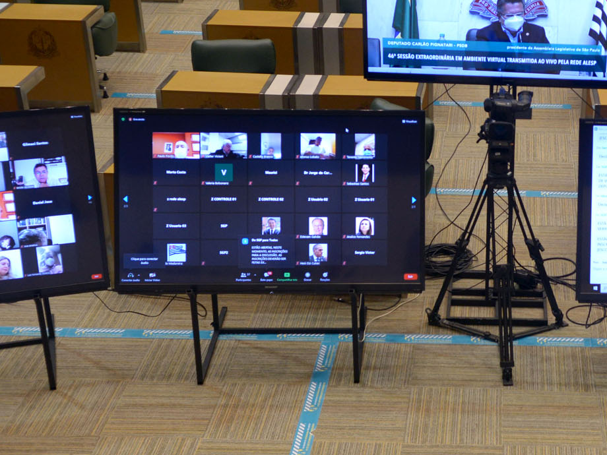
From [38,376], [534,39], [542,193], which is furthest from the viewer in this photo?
[542,193]

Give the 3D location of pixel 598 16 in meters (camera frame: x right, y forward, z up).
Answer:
(1.25, 4.26, 0.90)

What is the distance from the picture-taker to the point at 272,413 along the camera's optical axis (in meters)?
4.84

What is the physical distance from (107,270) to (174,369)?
2.49 ft

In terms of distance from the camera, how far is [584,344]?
517cm

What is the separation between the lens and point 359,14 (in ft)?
25.7

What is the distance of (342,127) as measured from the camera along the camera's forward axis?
14.7 ft

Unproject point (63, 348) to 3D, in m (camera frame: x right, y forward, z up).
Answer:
(-1.17, 5.51, -0.60)

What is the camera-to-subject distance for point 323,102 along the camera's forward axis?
238 inches

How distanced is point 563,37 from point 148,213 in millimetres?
1946

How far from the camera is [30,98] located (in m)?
8.04

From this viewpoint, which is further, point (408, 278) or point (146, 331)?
point (146, 331)

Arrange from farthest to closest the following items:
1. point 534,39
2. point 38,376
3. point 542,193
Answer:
point 542,193 > point 38,376 > point 534,39

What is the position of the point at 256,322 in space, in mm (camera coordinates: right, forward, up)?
(-228, 5600, -496)

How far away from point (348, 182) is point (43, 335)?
1640mm

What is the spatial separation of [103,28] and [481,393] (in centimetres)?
480

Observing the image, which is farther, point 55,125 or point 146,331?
point 146,331

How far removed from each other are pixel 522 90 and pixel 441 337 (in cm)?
389

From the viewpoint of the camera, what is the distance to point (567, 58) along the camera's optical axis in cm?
434

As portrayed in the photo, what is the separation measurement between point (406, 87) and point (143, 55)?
11.9 ft

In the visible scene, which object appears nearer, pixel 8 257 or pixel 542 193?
pixel 8 257

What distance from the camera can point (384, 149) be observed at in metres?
4.49

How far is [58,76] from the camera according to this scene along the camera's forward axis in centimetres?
817
